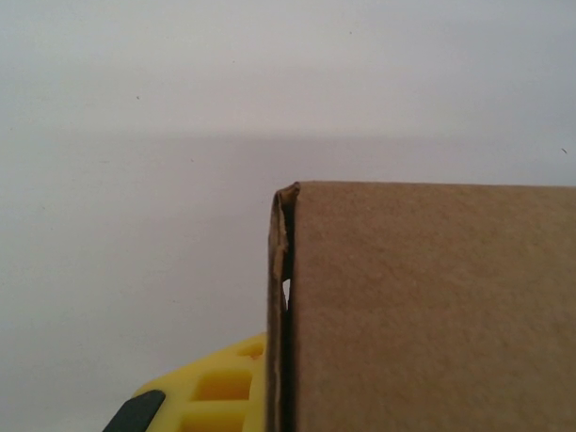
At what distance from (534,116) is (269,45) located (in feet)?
0.772

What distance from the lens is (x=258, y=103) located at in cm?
25.8

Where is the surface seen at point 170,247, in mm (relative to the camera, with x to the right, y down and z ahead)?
(-63, 17, 198)

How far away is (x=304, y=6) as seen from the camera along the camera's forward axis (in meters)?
0.322

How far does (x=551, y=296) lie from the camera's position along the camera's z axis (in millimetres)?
64

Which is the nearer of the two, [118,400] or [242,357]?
[242,357]

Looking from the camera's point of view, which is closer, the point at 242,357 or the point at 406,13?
the point at 242,357

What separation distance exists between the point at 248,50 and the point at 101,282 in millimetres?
199

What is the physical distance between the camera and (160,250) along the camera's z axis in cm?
19.5

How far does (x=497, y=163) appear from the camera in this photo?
283 millimetres

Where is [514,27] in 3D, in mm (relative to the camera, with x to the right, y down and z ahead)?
(235, -195, 382)

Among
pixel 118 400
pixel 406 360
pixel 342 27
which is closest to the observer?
pixel 406 360

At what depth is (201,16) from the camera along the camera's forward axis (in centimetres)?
28.7

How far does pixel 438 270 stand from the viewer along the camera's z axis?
2.59 inches

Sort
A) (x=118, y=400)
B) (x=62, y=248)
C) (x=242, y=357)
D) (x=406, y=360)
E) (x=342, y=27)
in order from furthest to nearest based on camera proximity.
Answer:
(x=342, y=27) → (x=62, y=248) → (x=118, y=400) → (x=242, y=357) → (x=406, y=360)

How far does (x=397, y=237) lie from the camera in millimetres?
69

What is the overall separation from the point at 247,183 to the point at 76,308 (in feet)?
0.369

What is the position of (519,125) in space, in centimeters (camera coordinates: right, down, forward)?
(19.4, -7.6, 31.0)

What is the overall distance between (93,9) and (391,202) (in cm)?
29.2

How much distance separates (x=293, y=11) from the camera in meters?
0.315

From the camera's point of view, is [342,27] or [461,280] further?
[342,27]

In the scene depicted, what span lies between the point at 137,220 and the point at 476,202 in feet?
0.571

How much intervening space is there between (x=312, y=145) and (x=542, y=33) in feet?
1.058
